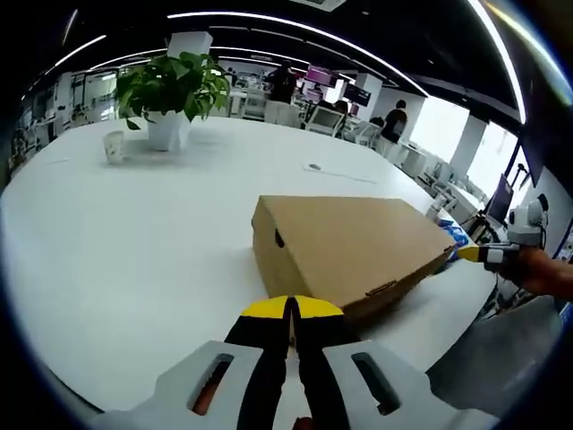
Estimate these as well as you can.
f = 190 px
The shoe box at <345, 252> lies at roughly 0.157 m from the camera.
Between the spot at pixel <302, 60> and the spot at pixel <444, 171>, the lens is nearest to the spot at pixel <444, 171>.
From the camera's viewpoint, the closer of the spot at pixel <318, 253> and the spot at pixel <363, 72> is the spot at pixel <318, 253>.
